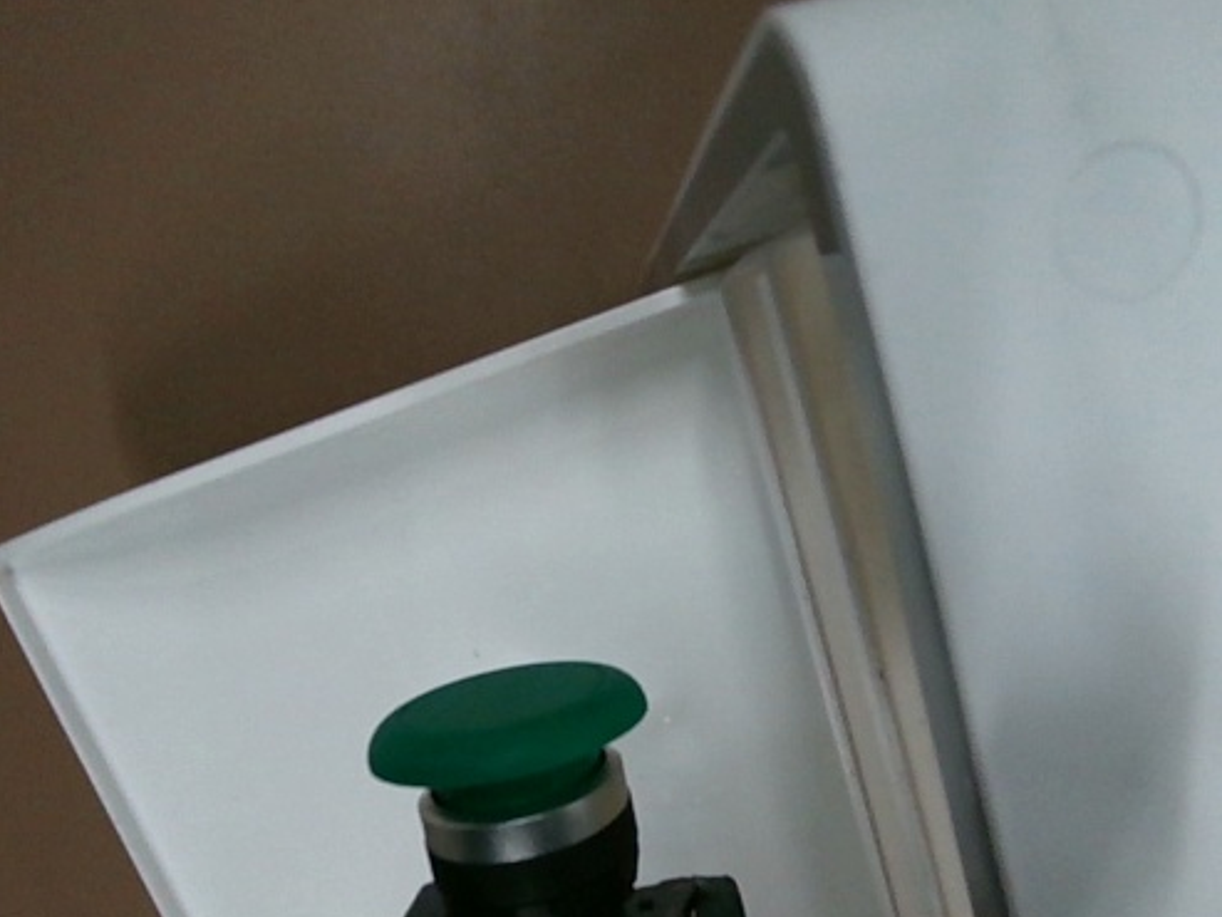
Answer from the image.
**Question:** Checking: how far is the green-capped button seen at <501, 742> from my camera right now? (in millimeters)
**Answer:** It's about 123 mm away.

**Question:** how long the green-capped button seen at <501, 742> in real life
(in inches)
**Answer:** My estimate is 1.4 in.

